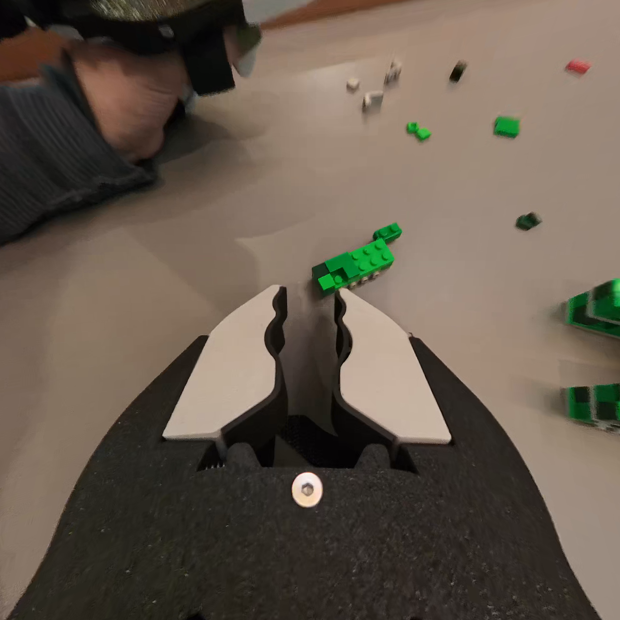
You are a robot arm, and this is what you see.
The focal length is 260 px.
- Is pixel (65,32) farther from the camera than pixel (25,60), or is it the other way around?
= pixel (25,60)
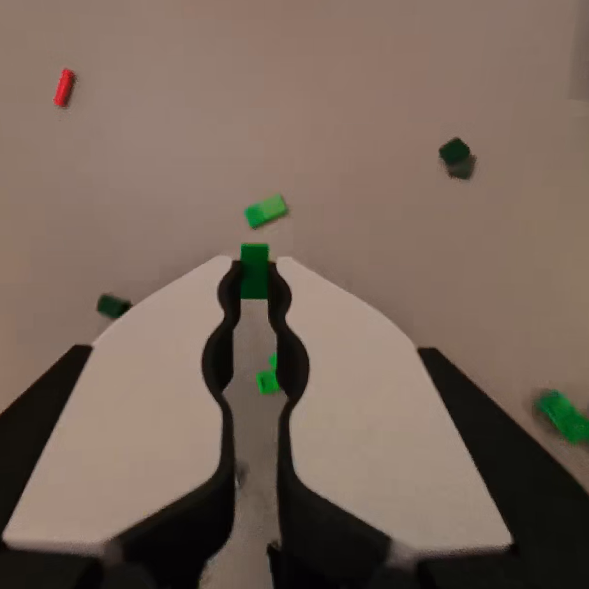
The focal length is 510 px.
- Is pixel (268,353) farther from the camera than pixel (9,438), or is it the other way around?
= pixel (268,353)
